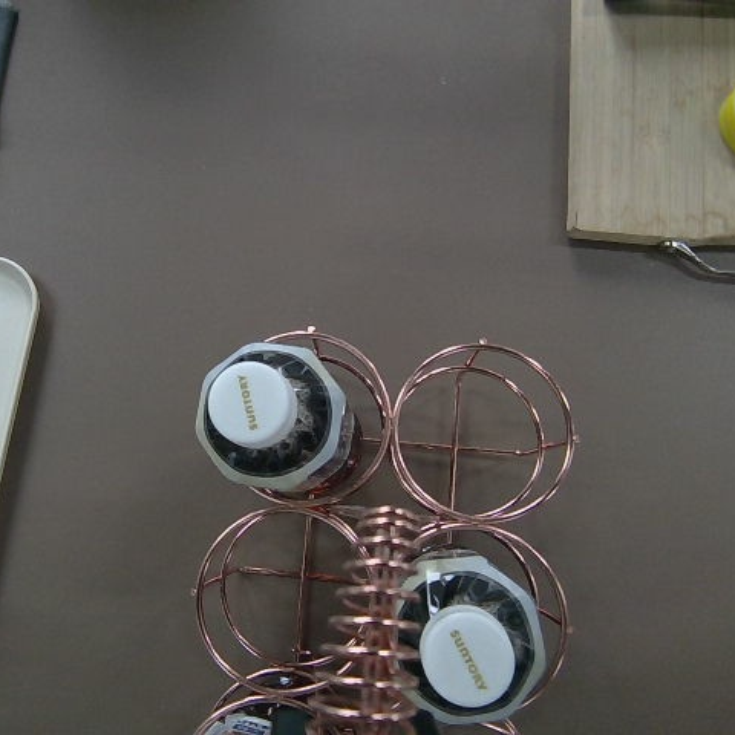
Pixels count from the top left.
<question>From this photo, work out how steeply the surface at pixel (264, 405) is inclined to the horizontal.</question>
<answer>12°</answer>
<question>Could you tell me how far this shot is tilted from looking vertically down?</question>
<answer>11°</answer>
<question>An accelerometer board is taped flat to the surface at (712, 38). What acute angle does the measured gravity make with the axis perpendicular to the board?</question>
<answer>2°</answer>
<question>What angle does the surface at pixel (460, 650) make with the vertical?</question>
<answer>70°</answer>
